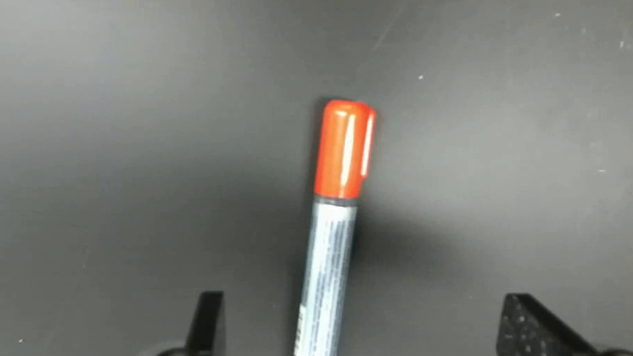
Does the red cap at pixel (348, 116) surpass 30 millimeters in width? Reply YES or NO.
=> NO
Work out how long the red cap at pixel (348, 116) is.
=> It's 37 millimeters long.
